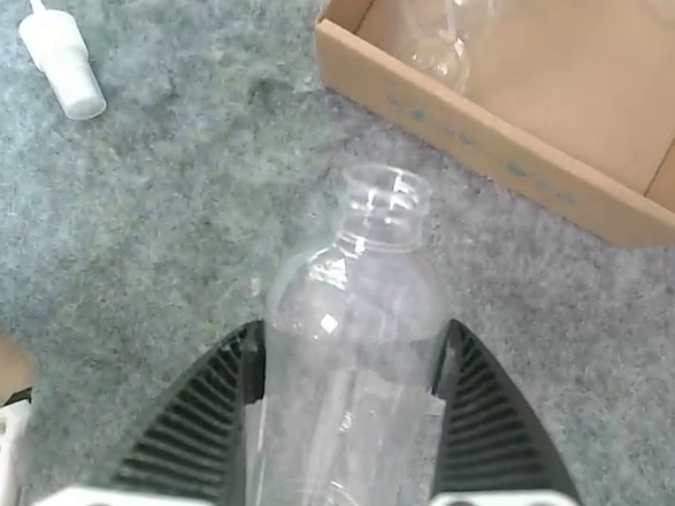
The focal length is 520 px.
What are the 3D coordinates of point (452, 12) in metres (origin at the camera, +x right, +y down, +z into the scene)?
(0.053, -0.111, 0.239)

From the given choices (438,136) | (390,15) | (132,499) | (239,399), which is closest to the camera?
(132,499)

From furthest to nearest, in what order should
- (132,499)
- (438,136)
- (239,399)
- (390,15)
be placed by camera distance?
(390,15) → (438,136) → (239,399) → (132,499)

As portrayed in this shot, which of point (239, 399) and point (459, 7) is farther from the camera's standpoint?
point (459, 7)

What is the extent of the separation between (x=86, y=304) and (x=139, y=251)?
33 millimetres

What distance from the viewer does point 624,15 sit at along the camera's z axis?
23.7 cm

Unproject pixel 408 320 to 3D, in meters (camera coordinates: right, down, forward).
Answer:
(0.018, 0.017, 0.130)

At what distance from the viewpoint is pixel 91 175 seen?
0.794 feet

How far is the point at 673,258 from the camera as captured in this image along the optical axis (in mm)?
227

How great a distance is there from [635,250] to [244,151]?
0.182 meters

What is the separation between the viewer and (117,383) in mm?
235

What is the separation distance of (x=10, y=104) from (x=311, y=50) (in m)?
0.140

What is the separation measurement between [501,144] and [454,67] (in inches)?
2.65

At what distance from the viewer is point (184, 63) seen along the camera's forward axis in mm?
243

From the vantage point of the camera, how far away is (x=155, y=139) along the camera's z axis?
24.2 centimetres

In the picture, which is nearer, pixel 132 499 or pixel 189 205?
pixel 132 499

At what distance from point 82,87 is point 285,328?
6.54 inches

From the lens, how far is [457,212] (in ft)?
0.765

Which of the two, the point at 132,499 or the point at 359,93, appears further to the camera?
the point at 359,93

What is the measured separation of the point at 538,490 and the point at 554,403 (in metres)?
0.161

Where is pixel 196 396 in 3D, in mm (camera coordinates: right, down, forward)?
(-28, 28, 103)

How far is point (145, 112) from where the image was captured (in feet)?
0.796

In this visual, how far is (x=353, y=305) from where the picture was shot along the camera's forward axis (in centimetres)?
13.1
